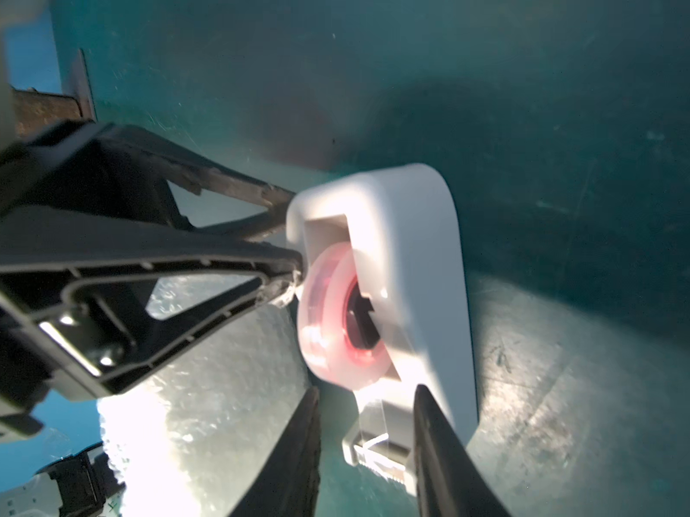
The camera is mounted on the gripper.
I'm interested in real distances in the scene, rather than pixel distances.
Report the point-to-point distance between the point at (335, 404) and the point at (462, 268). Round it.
Around 13 centimetres
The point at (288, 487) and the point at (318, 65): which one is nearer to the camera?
The point at (288, 487)
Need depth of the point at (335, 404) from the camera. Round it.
Around 20 centimetres
